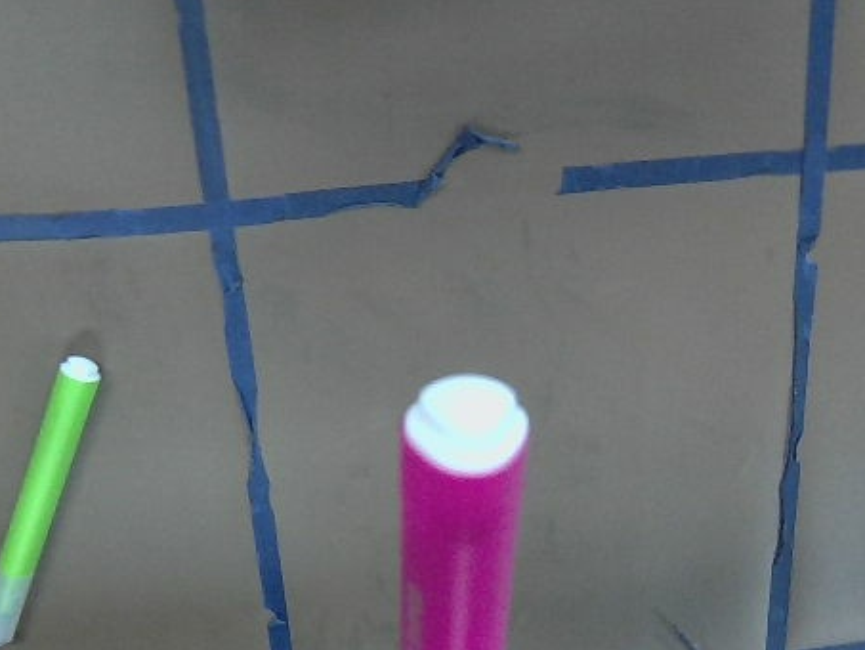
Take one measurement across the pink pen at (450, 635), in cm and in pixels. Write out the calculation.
True size: about 1.5 cm
Opposite edges: (401, 634), (504, 637)
Apparent size = sqrt((504 - 401)^2 + (637 - 634)^2) = 103 px
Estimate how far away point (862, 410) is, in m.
0.396
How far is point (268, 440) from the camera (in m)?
0.373
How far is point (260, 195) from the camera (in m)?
0.341
